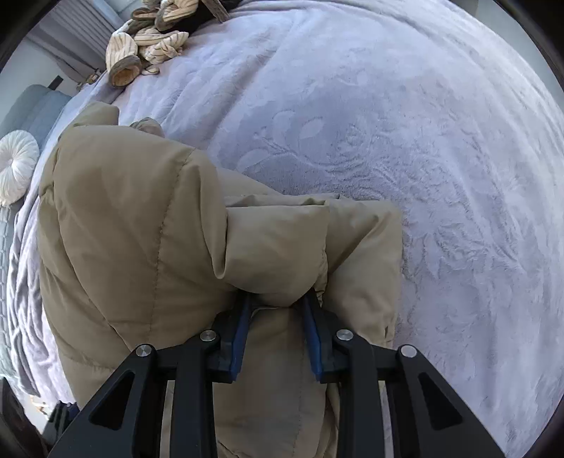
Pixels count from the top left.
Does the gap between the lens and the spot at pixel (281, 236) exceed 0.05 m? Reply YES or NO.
YES

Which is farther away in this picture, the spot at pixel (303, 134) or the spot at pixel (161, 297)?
the spot at pixel (303, 134)

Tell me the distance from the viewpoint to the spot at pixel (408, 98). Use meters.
0.159 m

